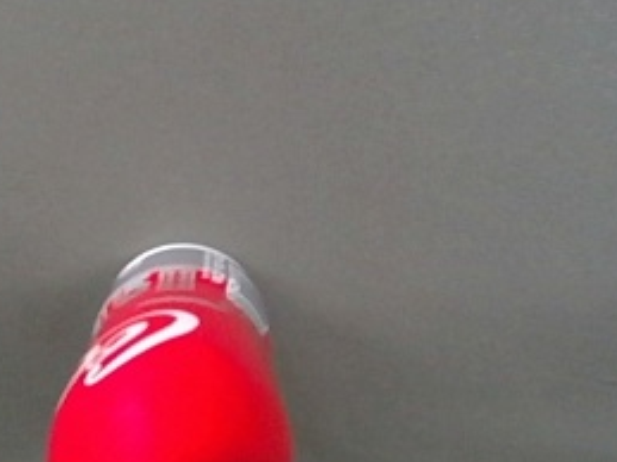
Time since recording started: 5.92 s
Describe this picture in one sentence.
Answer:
A shiny red container with white lettering and a silver-grey end sits at the lower left against a plain grey surface.
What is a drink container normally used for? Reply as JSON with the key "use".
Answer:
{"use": "holding a drink"}
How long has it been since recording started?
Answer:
5.92 s
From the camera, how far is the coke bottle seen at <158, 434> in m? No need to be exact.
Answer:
Depth: 0.15 m.
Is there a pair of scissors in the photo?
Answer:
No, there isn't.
